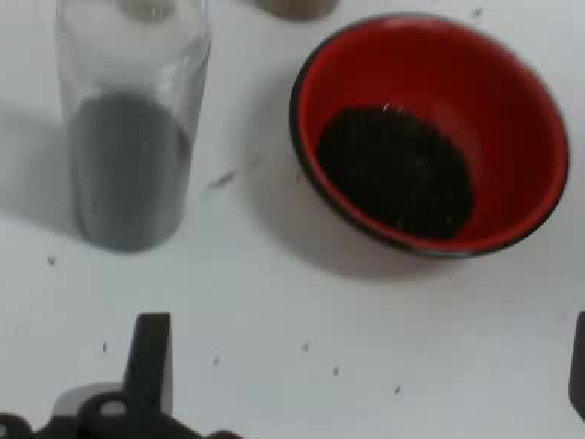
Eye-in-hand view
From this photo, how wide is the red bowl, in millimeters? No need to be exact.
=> 152
